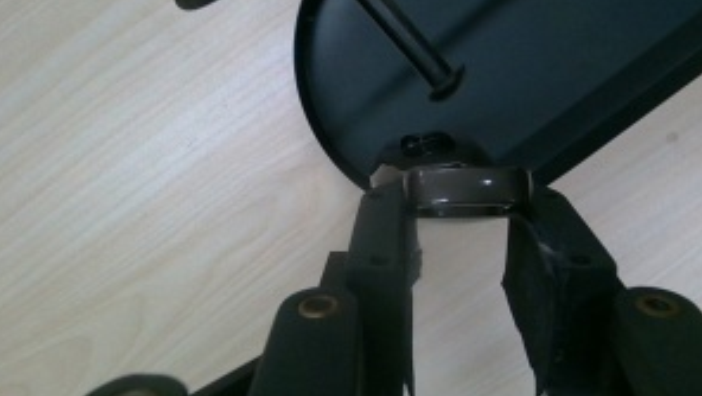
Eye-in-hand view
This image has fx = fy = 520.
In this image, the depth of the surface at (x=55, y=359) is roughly 31.7 cm.
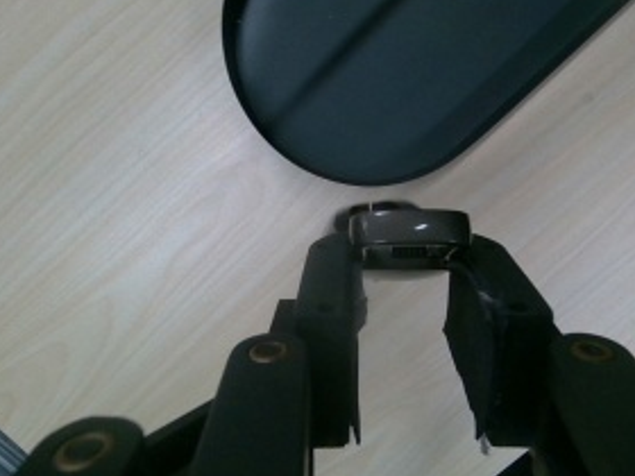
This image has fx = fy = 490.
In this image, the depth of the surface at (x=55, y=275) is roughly 30.7 cm.
